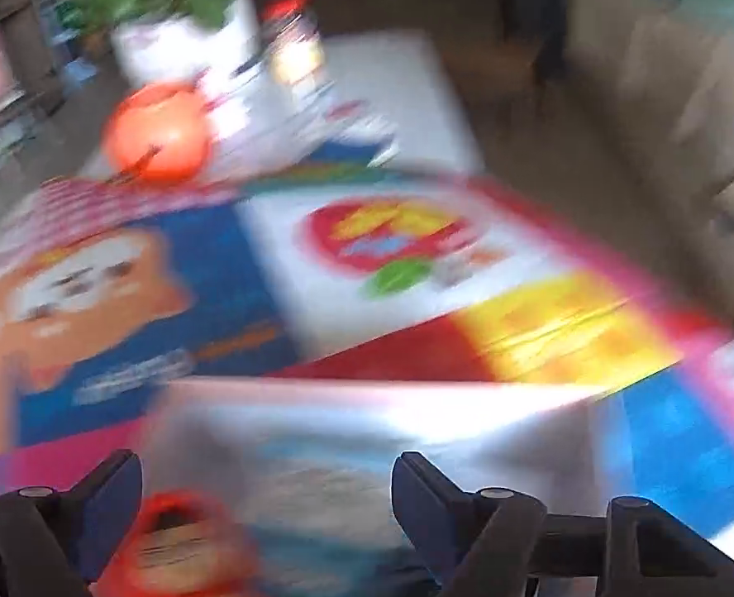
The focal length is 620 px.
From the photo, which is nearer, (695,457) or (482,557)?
(482,557)

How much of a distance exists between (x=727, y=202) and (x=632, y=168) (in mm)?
679

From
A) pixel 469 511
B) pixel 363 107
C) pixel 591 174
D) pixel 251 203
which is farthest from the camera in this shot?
pixel 591 174

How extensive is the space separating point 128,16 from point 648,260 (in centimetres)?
114.0

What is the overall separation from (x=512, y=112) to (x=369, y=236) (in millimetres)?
1403

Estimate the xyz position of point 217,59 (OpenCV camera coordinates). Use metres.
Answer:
(-0.253, -0.427, 1.014)

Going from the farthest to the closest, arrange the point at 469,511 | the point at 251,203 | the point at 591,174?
the point at 591,174 > the point at 251,203 > the point at 469,511

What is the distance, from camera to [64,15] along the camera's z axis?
2437 millimetres

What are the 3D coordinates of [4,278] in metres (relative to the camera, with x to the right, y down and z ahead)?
(-0.295, -0.019, 0.442)

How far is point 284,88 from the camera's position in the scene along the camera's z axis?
1.05m

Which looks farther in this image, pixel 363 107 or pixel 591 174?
pixel 591 174

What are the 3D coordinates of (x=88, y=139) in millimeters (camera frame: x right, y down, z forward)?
(-1020, -608, 2079)

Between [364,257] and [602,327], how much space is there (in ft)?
0.55

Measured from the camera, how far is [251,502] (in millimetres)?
245

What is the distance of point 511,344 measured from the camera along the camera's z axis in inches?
13.78

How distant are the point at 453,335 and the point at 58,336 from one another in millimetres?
259

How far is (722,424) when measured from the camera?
0.29 m

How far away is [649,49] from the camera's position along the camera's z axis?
113.9 cm

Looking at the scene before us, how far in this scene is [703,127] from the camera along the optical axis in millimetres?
956

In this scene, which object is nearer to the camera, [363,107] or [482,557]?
[482,557]

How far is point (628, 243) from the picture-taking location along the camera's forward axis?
1.26 metres

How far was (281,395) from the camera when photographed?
0.867ft

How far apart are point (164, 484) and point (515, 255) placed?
28.0 cm
